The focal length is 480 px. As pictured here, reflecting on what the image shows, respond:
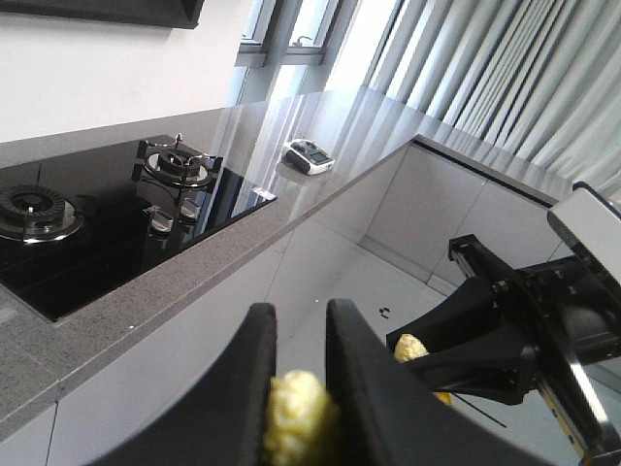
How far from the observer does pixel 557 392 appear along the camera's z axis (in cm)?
26.1

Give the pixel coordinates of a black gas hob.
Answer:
(88,208)

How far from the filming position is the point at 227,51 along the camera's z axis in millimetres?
1667

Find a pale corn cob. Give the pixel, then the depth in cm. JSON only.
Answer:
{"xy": [296, 418], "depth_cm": 9.4}

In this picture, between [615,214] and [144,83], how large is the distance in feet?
4.306

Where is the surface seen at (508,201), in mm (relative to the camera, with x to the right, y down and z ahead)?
(1175, -56, 2694)

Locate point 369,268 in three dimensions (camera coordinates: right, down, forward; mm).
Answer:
(435, 357, 2984)

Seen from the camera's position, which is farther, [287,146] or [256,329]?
[287,146]

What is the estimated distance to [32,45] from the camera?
0.988 meters

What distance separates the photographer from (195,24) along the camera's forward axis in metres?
1.325

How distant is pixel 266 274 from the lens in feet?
4.073

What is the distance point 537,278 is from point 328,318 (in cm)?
23.6

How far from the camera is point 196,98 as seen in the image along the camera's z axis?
1.637m

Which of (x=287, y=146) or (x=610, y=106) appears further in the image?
(x=610, y=106)

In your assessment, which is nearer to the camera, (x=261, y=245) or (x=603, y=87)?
(x=261, y=245)

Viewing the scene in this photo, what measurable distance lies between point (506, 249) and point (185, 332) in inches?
92.87

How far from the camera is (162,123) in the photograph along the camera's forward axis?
146.3cm

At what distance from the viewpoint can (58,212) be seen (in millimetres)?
851

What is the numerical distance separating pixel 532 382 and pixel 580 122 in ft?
11.051
